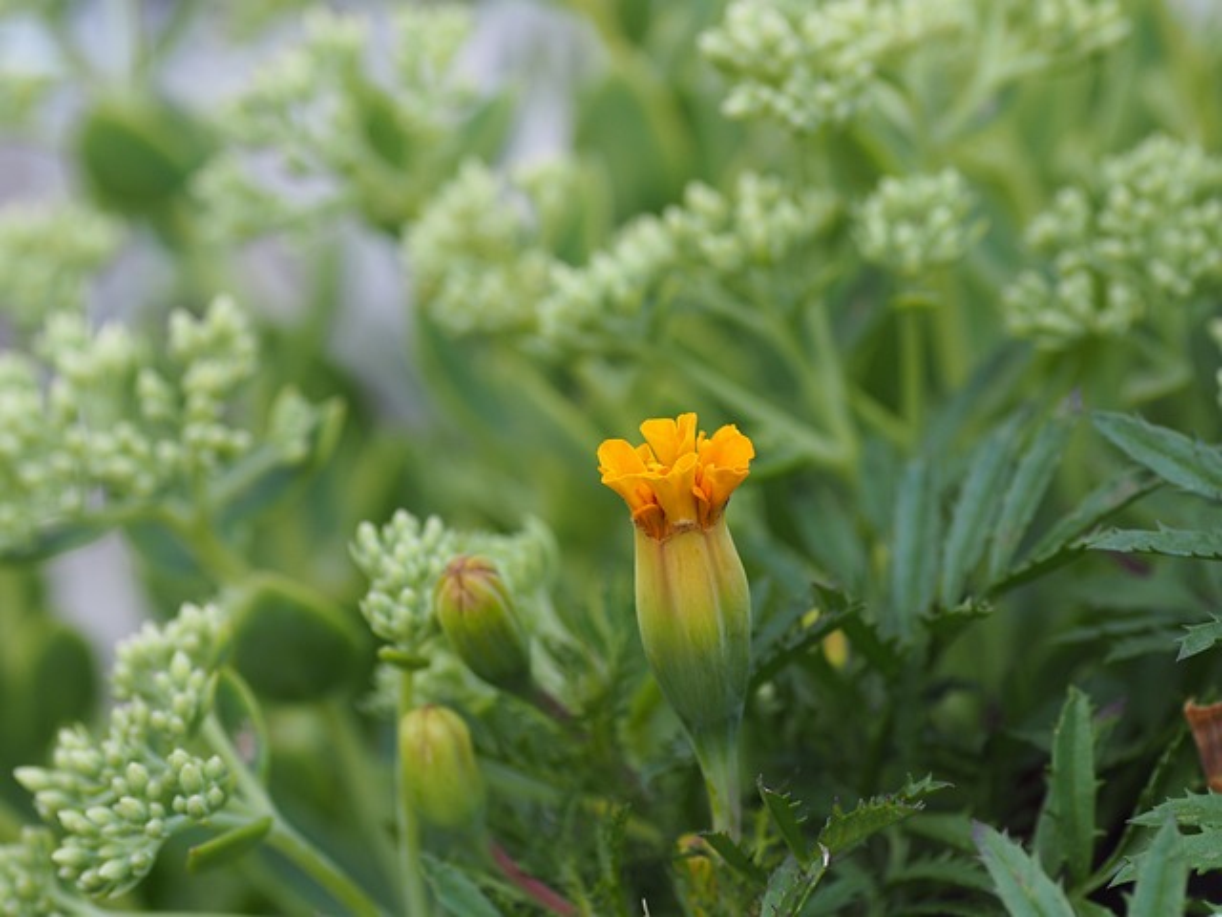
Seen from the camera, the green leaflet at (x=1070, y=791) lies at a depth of 276 millimetres.
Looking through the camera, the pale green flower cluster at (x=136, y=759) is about 295 millimetres away.
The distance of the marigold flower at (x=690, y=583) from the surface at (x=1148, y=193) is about 115 millimetres.
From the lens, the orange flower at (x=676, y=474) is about 257 millimetres away.
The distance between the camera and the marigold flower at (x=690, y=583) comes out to 264 millimetres.
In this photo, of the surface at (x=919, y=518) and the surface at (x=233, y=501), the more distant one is the surface at (x=233, y=501).
